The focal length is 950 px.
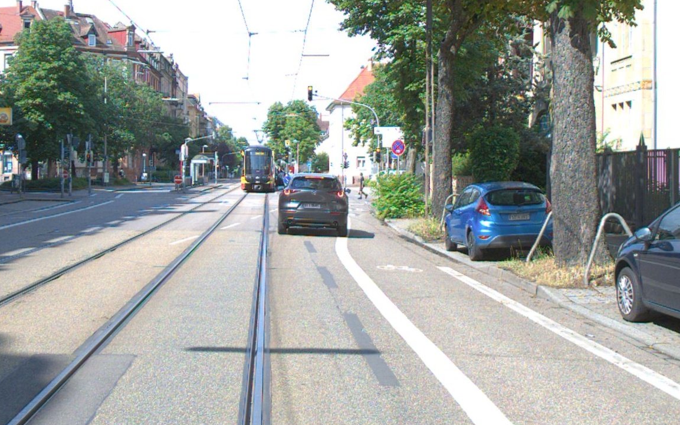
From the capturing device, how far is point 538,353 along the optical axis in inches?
352

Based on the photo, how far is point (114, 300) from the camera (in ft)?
37.1

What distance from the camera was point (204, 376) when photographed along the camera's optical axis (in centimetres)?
713

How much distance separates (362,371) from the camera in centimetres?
751

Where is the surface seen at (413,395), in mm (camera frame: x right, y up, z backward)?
(516, -1243, -6882)

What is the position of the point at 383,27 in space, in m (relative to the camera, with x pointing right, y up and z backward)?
(1.66, 6.85, -36.86)

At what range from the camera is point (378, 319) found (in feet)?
33.8

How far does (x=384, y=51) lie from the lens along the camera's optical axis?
1354 inches

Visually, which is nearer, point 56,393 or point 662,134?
point 56,393

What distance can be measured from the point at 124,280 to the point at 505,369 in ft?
23.1

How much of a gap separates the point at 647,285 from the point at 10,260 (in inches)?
421

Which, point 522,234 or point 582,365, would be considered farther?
point 522,234

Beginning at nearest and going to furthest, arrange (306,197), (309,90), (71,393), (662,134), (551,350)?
(71,393)
(551,350)
(306,197)
(662,134)
(309,90)

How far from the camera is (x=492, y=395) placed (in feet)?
22.3

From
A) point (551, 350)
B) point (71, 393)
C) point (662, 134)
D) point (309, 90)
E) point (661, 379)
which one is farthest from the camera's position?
point (309, 90)

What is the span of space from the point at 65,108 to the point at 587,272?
2652 inches

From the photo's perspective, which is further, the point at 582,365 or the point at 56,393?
the point at 582,365

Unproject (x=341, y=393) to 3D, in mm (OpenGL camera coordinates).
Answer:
(10, -1212, -6756)

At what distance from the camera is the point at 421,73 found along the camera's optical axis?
34.1 metres

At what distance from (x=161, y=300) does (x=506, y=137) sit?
27.8 m

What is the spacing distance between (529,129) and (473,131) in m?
5.47

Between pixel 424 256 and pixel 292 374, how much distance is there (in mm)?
12442

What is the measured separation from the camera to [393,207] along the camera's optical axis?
35329 millimetres
